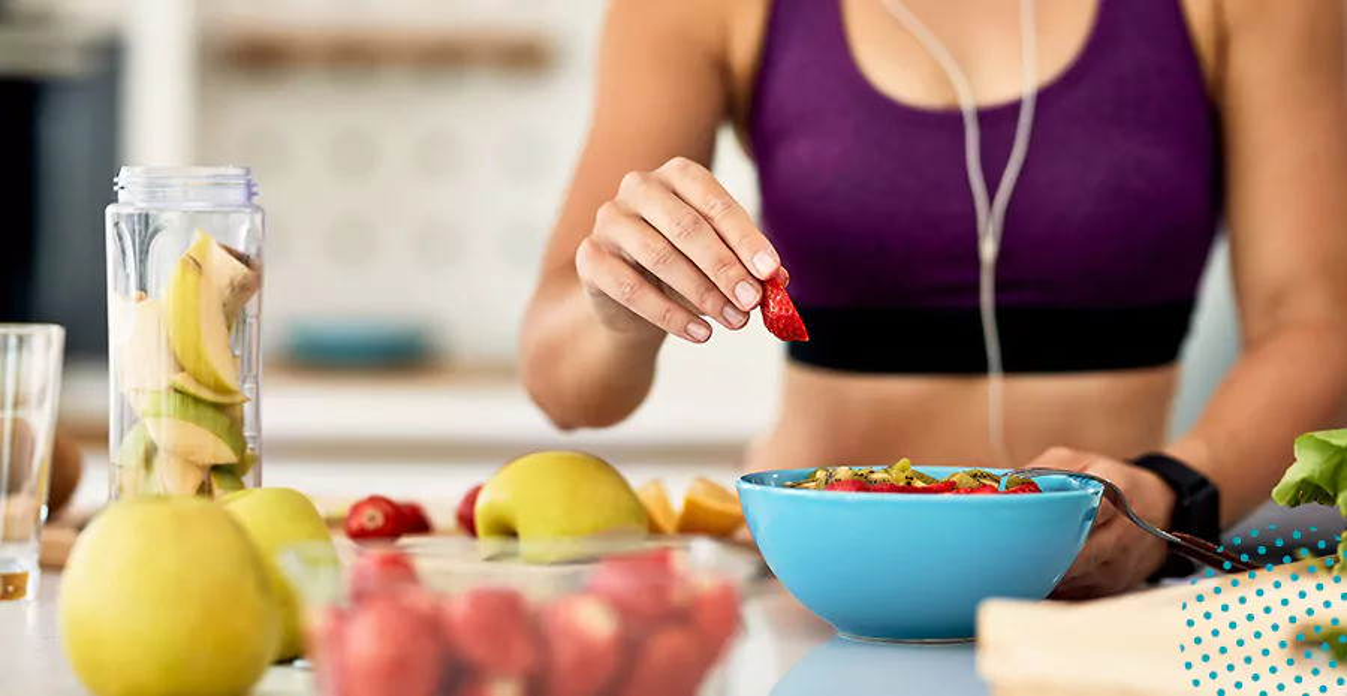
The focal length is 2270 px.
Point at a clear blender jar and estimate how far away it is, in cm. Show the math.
Pixel: (184, 331)
Edge pixels: (184, 493), (187, 166)
Apparent size = √((187 − 184)² + (493 − 166)²) = 327 px
True size ≈ 15.5 cm
Depth = focal length × true size / apparent size = 2270 × 15.5 / 327 = 107.6 cm
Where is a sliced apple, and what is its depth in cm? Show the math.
Pixel: (201, 321)
Edge pixels: (187, 250), (214, 391)
Apparent size = √((214 − 187)² + (391 − 250)²) = 144 px
True size ≈ 6.8 cm
Depth = focal length × true size / apparent size = 2270 × 6.8 / 144 = 107.2 cm
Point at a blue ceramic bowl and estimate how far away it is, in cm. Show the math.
Pixel: (915, 551)
Edge pixels: (762, 551), (1082, 545)
Apparent size = √((1082 − 762)² + (551 − 545)²) = 320 px
True size ≈ 14.0 cm
Depth = focal length × true size / apparent size = 2270 × 14.0 / 320 = 99.3 cm
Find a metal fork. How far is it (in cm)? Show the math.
Pixel: (1171, 538)
Edge pixels: (1021, 469), (1248, 571)
Apparent size = √((1248 − 1021)² + (571 − 469)²) = 249 px
True size ≈ 11.9 cm
Depth = focal length × true size / apparent size = 2270 × 11.9 / 249 = 108.5 cm
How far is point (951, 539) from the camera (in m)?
0.979
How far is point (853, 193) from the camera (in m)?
1.581
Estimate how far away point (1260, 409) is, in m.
1.433
